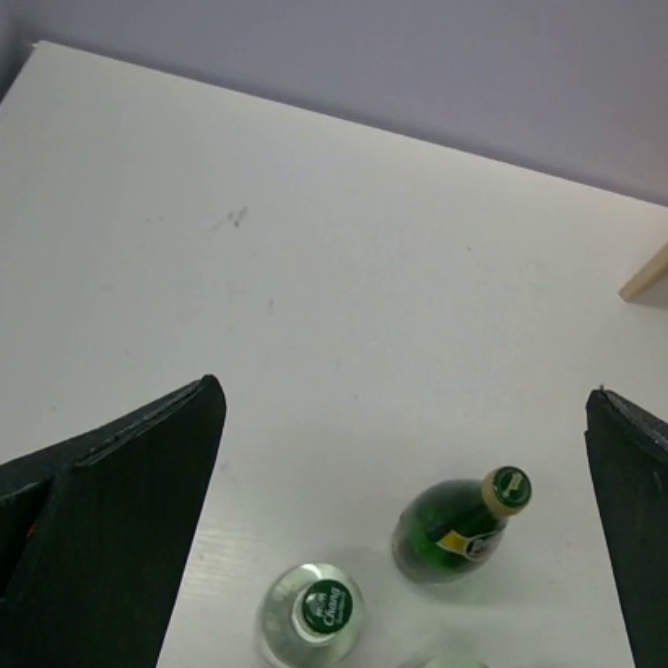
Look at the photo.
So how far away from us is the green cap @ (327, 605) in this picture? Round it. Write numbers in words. Thirty-three centimetres
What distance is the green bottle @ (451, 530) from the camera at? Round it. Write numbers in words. Forty-two centimetres
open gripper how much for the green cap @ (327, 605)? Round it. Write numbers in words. Three centimetres
